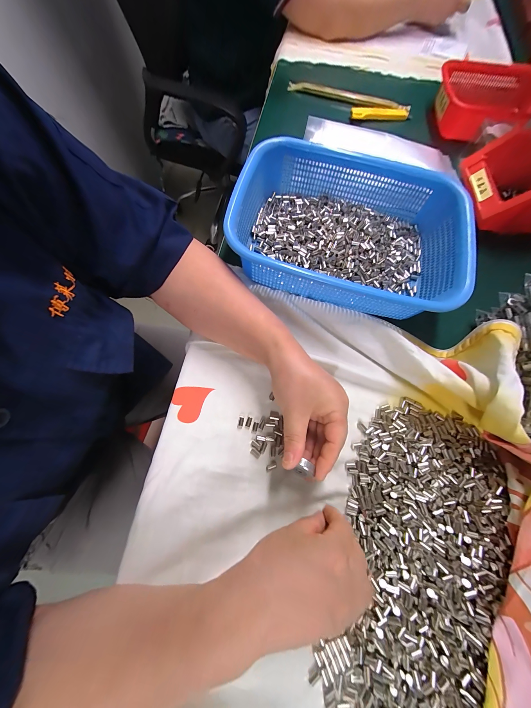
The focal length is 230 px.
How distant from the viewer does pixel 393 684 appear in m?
0.20

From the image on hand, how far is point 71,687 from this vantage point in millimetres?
151

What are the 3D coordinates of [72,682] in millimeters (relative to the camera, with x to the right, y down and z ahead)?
(-125, 212, 151)

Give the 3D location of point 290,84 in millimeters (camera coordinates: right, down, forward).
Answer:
(50, -537, 467)

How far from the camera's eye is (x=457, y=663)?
7.97 inches

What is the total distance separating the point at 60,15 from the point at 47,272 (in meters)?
1.22

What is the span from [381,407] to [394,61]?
787 mm

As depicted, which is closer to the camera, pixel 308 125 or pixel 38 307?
pixel 38 307

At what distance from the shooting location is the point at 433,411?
0.28 metres

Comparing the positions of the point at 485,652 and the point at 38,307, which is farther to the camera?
the point at 485,652

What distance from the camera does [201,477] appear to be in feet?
0.82

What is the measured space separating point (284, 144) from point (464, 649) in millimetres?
571

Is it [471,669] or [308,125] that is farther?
[308,125]

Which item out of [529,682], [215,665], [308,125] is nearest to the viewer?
[215,665]

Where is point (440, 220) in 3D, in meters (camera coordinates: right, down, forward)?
(0.245, -0.188, 0.328)

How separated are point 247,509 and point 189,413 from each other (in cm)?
12.0

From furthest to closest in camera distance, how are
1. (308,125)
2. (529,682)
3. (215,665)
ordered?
1. (308,125)
2. (529,682)
3. (215,665)

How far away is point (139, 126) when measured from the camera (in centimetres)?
97.0

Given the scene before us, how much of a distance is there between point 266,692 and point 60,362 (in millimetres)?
330

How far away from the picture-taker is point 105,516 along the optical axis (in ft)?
1.14

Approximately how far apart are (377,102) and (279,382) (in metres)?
0.59

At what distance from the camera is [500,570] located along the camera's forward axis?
0.22 meters

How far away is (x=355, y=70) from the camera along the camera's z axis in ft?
1.68
